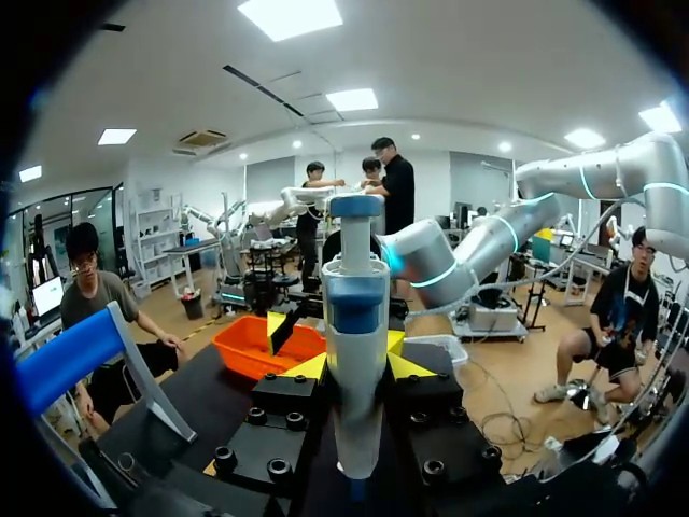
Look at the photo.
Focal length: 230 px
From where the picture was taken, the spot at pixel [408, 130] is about 3.4 m away.
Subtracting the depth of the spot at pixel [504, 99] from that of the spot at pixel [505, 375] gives -0.5 m.
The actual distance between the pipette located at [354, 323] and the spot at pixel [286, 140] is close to 4.7 m.
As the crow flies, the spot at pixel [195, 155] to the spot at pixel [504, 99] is 5.3 m.
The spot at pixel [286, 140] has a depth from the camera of 3.8 m.
